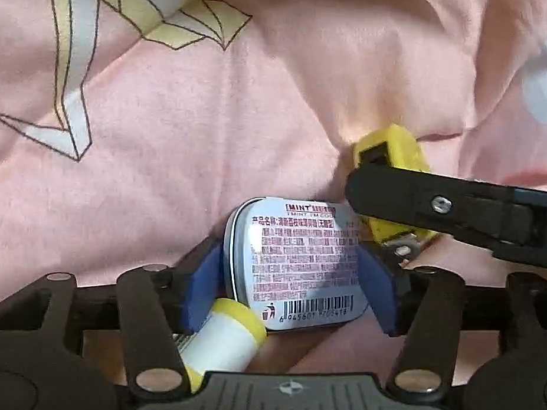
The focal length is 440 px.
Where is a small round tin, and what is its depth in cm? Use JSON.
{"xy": [289, 255], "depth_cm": 13.2}
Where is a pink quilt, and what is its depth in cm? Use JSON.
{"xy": [50, 82], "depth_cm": 10.0}
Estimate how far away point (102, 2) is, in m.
0.108
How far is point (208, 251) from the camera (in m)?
0.117
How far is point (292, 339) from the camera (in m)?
0.137
